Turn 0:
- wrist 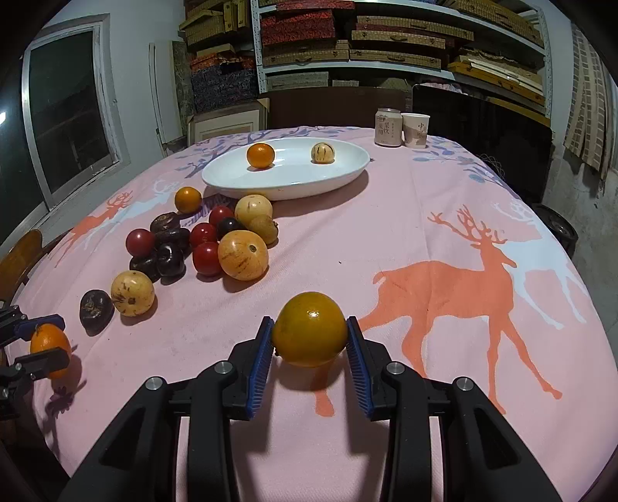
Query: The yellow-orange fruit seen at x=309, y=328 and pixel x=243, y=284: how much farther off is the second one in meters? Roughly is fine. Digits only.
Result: 0.09
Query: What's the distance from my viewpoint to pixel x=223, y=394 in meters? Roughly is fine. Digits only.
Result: 0.07
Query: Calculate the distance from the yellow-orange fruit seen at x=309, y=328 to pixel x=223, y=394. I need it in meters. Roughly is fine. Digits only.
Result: 0.05
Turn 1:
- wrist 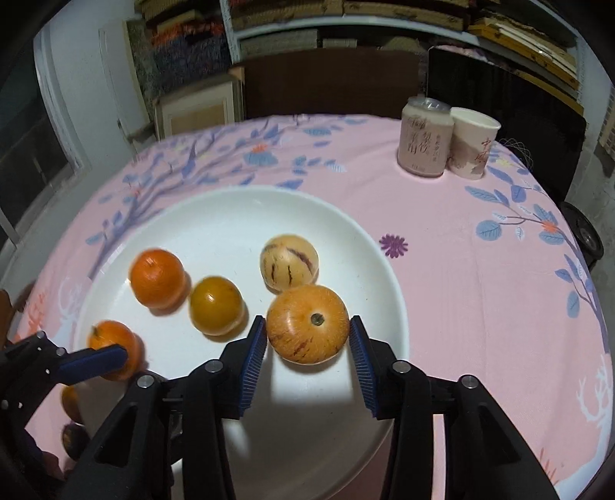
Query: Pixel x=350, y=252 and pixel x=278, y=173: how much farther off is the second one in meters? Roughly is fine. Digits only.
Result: 0.12
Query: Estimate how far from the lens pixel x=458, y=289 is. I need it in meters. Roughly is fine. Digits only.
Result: 0.16
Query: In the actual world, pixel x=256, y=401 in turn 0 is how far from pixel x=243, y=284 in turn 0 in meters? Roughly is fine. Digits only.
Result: 0.13
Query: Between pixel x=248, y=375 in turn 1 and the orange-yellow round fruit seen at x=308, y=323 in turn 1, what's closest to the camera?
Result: pixel x=248, y=375 in turn 1
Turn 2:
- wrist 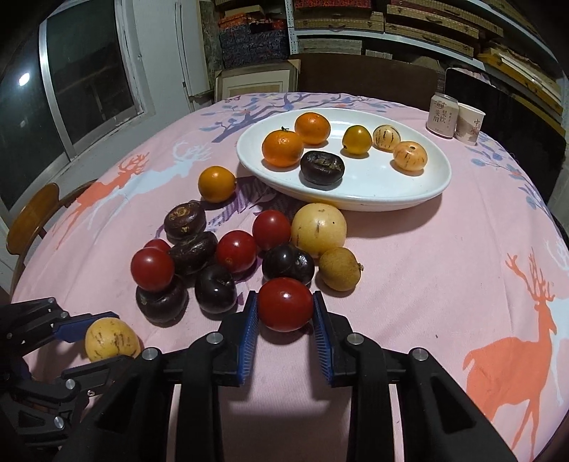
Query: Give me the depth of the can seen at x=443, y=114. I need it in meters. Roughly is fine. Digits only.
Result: 0.30
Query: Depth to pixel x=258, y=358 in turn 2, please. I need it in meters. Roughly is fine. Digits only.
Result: 0.12
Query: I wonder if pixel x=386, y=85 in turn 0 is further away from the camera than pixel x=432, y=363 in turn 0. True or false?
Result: true
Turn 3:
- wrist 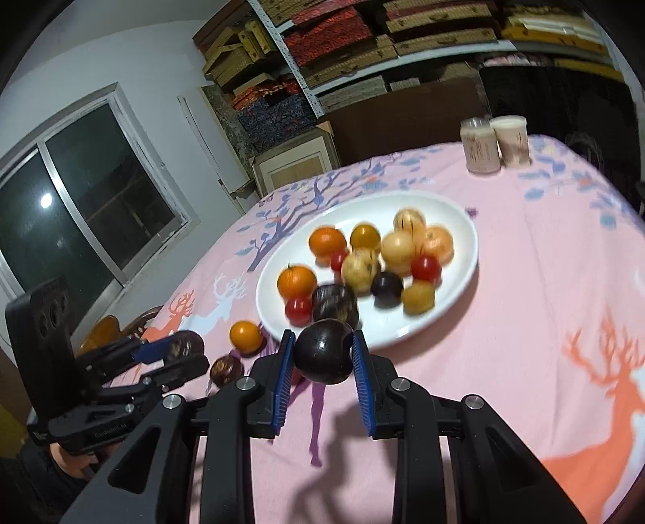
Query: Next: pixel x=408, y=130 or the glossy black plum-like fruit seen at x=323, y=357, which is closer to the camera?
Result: glossy black plum-like fruit seen at x=323, y=357
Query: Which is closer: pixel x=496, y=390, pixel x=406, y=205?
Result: pixel x=496, y=390
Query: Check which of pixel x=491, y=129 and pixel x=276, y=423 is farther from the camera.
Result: pixel x=491, y=129
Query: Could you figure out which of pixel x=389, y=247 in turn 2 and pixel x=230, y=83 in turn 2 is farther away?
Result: pixel x=230, y=83 in turn 2
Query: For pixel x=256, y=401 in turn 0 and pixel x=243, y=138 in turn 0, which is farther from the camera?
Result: pixel x=243, y=138 in turn 0
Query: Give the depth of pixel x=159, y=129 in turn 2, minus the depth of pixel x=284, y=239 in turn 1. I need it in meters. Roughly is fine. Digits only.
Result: 0.97
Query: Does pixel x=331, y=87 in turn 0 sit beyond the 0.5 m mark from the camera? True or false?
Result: true
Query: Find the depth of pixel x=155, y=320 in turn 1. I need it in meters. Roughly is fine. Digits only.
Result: 0.16
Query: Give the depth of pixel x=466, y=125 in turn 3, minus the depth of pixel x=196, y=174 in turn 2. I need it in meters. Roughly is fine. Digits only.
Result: 0.04
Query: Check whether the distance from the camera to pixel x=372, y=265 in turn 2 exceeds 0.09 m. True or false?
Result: true
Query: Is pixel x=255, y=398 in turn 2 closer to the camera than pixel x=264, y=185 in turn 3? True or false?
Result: true
